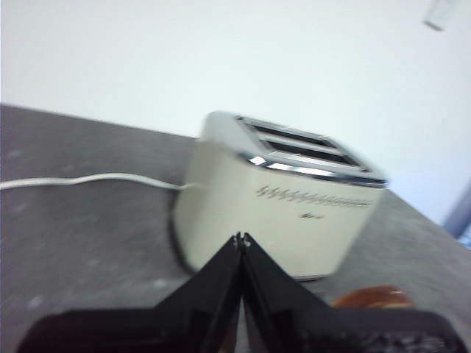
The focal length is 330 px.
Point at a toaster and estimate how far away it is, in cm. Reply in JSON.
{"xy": [282, 184], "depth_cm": 35.6}
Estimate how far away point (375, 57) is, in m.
0.93
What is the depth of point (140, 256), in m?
0.42
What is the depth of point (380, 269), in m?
0.59
